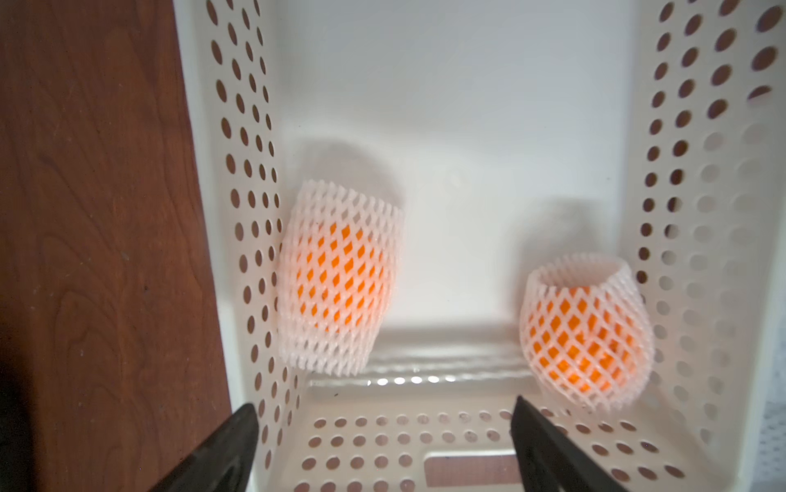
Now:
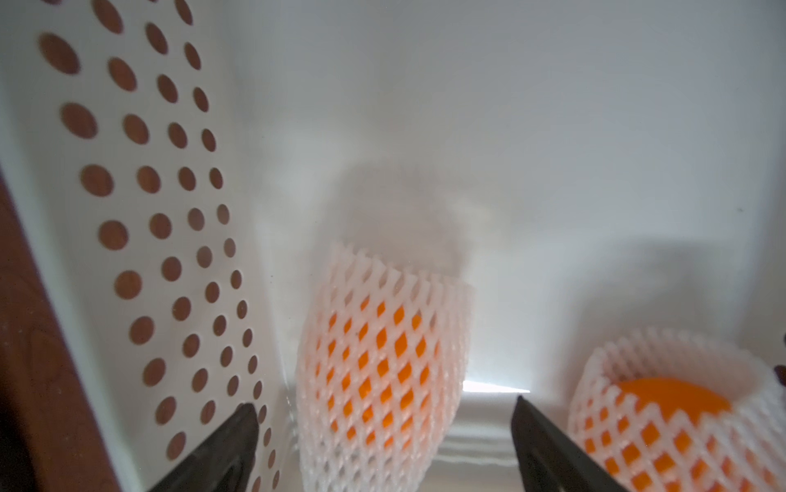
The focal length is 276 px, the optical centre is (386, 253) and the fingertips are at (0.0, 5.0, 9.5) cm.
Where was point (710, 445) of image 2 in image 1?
[596, 304]
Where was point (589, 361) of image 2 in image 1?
[529, 278]
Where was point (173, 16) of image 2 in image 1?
out of view
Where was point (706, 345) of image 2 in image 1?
[595, 258]
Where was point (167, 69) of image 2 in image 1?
[246, 7]
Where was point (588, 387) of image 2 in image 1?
[528, 296]
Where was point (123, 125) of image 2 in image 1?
[227, 27]
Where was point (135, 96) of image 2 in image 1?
[232, 13]
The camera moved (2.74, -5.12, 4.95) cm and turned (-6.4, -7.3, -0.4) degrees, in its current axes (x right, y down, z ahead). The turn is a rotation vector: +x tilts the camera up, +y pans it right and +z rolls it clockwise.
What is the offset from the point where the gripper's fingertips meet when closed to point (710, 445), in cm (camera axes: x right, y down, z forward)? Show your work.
In image 1: (596, 304)
Lens distortion: small
Without the rotation = (596, 304) rotated by (6.4, 7.3, 0.4) degrees = (653, 278)
Shift in y = 278 - 445 = -167 px
Pixels from centre = 278 - 253 = 25 px
Depth = (focal length * move down - pixels from centre * move ahead) / shift = (276 * (-5.12) - 25 * 4.95) / (-167) = (-1413.12 - 123.75) / (-167) = -1536.87 / (-167) = 9.2 cm
Right of the camera: about 10.8 cm
Down from the camera: about 6.0 cm
Offset = (right, down, depth) - fingertips = (10.8, 6.0, 9.2) - (0.0, 5.0, 9.5) = (10.8, 1.0, -0.3) cm
Between the fingers? no
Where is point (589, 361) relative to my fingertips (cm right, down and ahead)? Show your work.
In image 1: (529, 278)
Lens distortion: small
Without the rotation = (529, 278) rotated by (6.4, 7.3, 0.4) degrees = (576, 249)
Shift in y = 249 - 361 = -112 px
Pixels from centre = 249 - 253 = -4 px
Depth = (focal length * move down - pixels from centre * move ahead) / shift = (276 * (-5.12) - (-4) * 4.95) / (-112) = (-1413.12 - (-19.8)) / (-112) = -1393.32 / (-112) = 12.4 cm
Right of the camera: about 9.2 cm
Down from the camera: about 4.5 cm
Offset = (right, down, depth) - fingertips = (9.2, 4.5, 12.4) - (0.0, 5.0, 9.5) = (9.2, -0.5, 2.9) cm
Between the fingers? no
